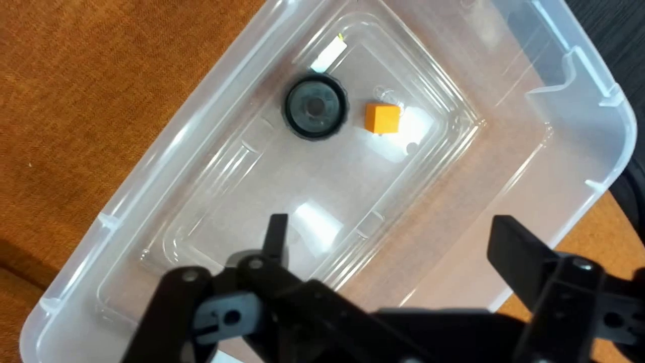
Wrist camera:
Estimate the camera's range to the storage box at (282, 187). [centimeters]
Roughly 36.8 cm
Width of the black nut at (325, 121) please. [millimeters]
Roughly 58 mm
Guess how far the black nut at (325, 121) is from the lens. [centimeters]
Roughly 34.2 cm
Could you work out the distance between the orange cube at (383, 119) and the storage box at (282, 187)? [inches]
Roughly 4.6 in
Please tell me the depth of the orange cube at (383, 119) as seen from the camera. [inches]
Roughly 13.4 in
